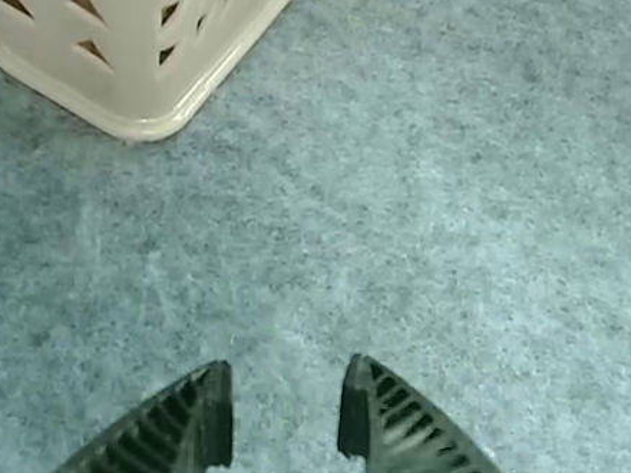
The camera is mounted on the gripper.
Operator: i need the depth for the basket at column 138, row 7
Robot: ~162 mm
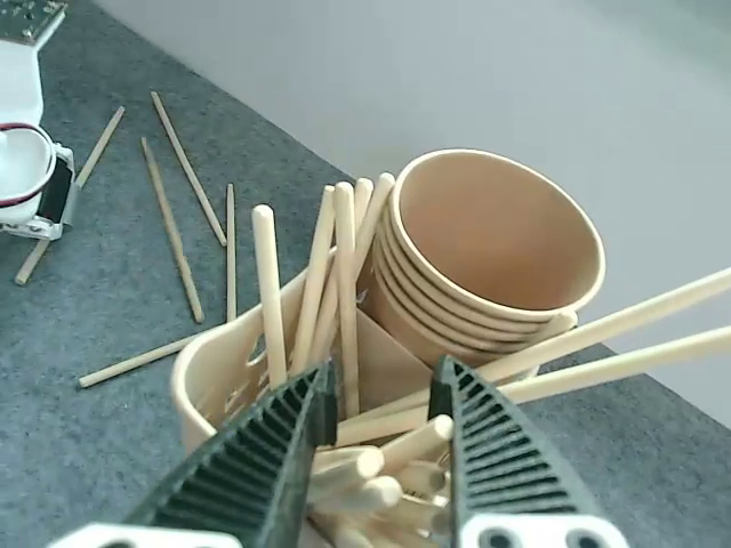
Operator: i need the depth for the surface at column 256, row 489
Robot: ~87 mm
